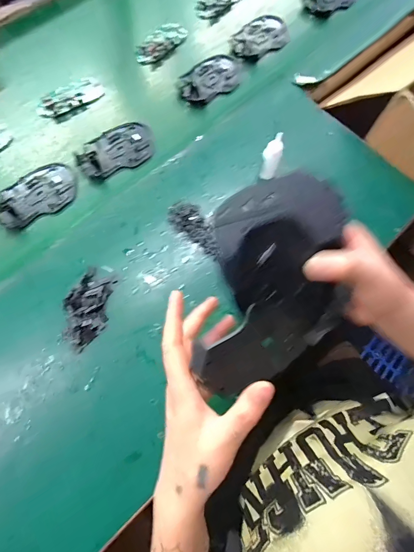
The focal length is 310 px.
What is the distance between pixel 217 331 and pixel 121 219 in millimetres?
217

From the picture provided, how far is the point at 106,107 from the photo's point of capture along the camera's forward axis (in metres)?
0.486

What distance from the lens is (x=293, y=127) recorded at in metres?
0.471

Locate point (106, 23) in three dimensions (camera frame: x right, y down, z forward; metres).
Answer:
(-0.177, -0.446, 0.551)

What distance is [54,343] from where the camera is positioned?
36.7cm

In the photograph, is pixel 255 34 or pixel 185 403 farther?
pixel 255 34

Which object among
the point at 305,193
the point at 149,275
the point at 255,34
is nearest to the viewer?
the point at 305,193

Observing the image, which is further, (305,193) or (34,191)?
(34,191)

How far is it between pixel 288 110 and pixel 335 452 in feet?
1.482

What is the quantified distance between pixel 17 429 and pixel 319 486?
0.301 meters

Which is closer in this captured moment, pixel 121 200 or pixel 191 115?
pixel 121 200

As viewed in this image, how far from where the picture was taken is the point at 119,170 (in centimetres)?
44.6

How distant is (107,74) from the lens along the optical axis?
507 millimetres

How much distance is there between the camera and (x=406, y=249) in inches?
21.14

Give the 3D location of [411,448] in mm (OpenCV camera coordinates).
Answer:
(158, 133, 240)

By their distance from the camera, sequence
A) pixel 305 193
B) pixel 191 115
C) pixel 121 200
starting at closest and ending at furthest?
1. pixel 305 193
2. pixel 121 200
3. pixel 191 115

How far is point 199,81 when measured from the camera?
494mm

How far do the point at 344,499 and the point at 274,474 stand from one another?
0.073 m

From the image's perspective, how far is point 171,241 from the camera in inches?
16.06

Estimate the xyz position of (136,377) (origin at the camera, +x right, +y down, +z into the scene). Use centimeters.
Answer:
(-8.5, 12.2, 37.5)

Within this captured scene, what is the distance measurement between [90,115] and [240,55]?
0.267m

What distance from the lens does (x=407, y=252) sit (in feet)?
1.767

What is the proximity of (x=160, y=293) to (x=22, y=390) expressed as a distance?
18.5 cm
